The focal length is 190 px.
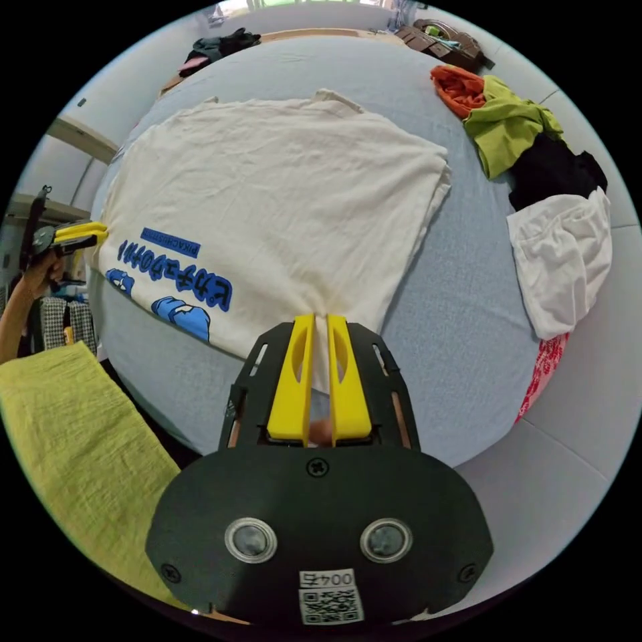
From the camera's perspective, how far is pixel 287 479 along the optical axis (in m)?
0.042

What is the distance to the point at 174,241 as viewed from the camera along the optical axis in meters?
0.174

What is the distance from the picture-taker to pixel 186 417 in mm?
202

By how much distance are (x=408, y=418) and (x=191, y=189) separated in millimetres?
311

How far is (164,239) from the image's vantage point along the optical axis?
0.173m

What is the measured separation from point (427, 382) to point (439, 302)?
0.295ft

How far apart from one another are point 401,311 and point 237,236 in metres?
0.188

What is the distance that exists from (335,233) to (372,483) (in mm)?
185

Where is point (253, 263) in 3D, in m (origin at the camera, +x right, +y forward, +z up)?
(-0.068, 0.171, 0.063)

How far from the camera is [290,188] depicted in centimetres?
16.5

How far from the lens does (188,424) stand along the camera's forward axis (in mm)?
203

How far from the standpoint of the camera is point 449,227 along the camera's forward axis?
171 millimetres

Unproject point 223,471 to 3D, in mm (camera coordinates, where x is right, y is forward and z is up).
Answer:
(-30, 41, -43)

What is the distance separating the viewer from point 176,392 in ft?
0.649

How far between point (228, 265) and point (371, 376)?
0.570ft

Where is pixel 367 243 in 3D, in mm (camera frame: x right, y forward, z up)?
(43, 167, 80)

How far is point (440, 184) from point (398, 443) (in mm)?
255

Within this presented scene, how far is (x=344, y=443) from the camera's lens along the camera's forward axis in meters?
0.059
